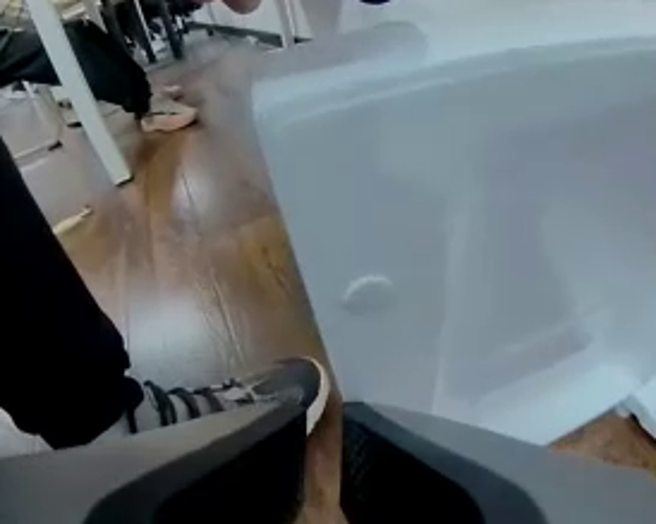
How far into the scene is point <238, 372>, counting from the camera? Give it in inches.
18.3
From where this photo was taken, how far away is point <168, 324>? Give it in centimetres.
54.0
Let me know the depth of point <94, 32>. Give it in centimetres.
110.6
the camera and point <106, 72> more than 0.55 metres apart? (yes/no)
Yes.
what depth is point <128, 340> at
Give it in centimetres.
52.9
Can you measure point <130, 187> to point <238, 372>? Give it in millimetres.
703
